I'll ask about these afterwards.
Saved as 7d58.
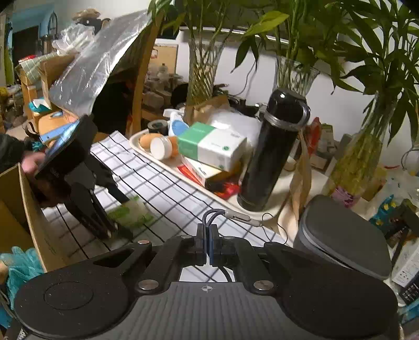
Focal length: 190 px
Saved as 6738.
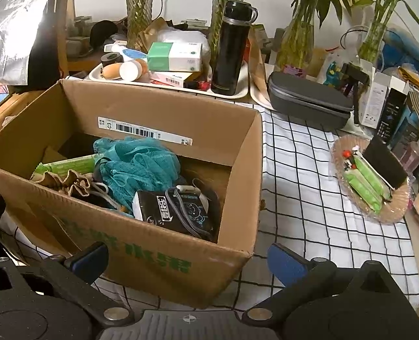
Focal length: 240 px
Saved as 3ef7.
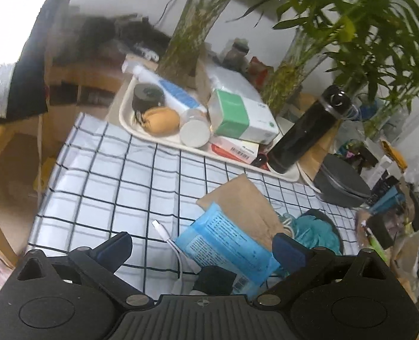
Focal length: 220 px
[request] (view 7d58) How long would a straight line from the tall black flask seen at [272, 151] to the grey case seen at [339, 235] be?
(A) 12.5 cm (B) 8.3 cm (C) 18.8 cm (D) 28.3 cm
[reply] (C) 18.8 cm
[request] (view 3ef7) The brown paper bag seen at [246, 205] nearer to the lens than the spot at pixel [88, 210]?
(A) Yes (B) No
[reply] (B) No
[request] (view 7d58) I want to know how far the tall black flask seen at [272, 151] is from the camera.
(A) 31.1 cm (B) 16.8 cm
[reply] (A) 31.1 cm
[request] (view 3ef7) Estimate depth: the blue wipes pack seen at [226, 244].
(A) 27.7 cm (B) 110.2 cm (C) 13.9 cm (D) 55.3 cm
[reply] (A) 27.7 cm
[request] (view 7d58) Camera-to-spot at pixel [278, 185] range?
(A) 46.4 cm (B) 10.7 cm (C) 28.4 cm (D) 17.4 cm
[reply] (A) 46.4 cm
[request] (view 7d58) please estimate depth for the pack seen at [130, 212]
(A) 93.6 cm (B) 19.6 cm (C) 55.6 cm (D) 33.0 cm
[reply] (D) 33.0 cm
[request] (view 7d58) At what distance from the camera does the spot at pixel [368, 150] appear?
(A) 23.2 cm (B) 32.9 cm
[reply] (B) 32.9 cm
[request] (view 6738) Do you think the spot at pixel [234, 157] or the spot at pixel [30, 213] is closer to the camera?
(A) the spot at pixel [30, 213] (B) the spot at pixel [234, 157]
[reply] (A) the spot at pixel [30, 213]
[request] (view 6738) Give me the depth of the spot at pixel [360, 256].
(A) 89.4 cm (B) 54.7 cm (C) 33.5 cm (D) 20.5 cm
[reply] (C) 33.5 cm
